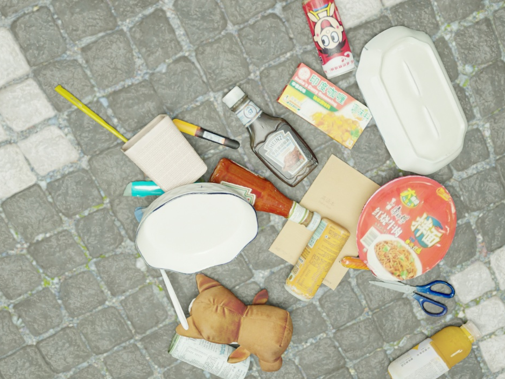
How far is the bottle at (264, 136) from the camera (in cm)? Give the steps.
Edge pixels: (229, 91), (306, 176)
Physical span ≈ 19.8 cm
Span in pixels = √((306 − 229)² + (176 − 91)²) = 115 px
Focal length ≈ 490 px
Distance = focal length × physical span / span in pixels = 490 × 19.8 / 115 = 84.4 cm
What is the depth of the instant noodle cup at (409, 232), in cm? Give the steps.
Edge pixels: (406, 176), (406, 280)
Physical span ≈ 18.5 cm
Span in pixels = 280 − 176 = 104 px
Distance = focal length × physical span / span in pixels = 490 × 18.5 / 104 = 87.2 cm
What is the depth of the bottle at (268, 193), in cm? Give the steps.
Edge pixels: (215, 166), (316, 228)
Physical span ≈ 20.7 cm
Span in pixels = √((316 − 215)² + (228 − 166)²) = 119 px
Distance = focal length × physical span / span in pixels = 490 × 20.7 / 119 = 85.2 cm
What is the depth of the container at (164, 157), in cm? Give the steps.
Edge pixels: (146, 125), (193, 183)
Physical span ≈ 12.3 cm
Span in pixels = √((193 − 146)² + (183 − 125)²) = 75 px
Distance = focal length × physical span / span in pixels = 490 × 12.3 / 75 = 80.4 cm
